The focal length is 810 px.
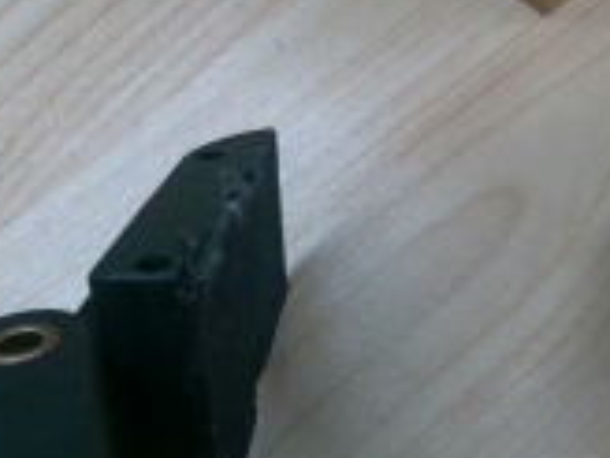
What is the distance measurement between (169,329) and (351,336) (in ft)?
0.134

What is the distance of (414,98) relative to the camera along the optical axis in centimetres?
12.0

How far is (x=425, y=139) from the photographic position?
0.117 meters

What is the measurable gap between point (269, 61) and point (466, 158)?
3.4 centimetres

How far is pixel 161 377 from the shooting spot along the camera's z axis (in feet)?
0.235

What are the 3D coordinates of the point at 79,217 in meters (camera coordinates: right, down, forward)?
(-0.030, -0.002, 0.118)

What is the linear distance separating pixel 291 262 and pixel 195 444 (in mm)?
41

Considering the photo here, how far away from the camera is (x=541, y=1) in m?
0.121

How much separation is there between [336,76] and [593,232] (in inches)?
1.76

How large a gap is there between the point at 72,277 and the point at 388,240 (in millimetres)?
42

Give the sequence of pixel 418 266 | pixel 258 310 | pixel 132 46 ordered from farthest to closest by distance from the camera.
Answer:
pixel 132 46
pixel 418 266
pixel 258 310

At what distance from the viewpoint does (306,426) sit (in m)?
0.102

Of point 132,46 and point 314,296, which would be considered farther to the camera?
point 132,46

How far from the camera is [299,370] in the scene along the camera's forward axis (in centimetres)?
10.5

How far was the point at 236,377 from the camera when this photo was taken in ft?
0.259

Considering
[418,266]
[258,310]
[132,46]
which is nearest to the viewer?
[258,310]

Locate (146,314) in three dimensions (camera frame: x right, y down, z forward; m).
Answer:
(-0.013, 0.007, 0.070)

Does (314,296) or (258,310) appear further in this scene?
(314,296)

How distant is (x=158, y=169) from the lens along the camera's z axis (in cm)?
12.0

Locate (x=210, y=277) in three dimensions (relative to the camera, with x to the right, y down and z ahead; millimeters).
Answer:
(-8, 4, 72)

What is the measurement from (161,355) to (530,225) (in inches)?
2.33

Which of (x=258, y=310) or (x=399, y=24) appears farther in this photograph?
(x=399, y=24)

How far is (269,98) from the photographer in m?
0.123
